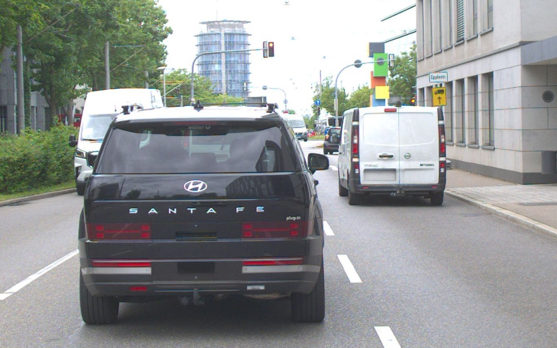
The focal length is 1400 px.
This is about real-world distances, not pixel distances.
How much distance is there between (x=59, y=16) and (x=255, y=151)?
58139 millimetres

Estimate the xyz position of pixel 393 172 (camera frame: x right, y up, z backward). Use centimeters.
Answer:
(216, 3, -2635)

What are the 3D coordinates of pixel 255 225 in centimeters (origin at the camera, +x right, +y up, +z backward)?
(-16, -35, -962)

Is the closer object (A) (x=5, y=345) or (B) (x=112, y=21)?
(A) (x=5, y=345)

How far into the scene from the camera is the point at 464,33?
44078mm

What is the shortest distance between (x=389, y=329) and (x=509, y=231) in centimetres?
1064

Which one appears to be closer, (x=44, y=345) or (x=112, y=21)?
(x=44, y=345)

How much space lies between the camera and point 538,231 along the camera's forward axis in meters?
20.8

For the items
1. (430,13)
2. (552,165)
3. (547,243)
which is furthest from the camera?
(430,13)

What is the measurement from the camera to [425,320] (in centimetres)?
1124

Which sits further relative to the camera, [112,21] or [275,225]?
[112,21]

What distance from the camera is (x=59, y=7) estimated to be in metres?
64.9

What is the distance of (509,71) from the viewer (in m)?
35.9

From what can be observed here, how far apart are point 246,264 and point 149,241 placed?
692 mm

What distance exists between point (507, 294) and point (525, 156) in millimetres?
21175

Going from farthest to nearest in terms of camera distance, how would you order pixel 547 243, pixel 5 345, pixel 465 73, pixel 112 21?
pixel 112 21 → pixel 465 73 → pixel 547 243 → pixel 5 345

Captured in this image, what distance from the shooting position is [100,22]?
236 feet

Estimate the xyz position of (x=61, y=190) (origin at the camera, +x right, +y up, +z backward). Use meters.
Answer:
(-5.67, -0.43, -36.35)

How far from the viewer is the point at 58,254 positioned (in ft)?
60.1

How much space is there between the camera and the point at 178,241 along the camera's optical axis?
31.8ft

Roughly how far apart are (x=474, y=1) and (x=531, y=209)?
18.4 metres

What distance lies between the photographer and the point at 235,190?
31.4 ft

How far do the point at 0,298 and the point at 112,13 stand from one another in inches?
2416
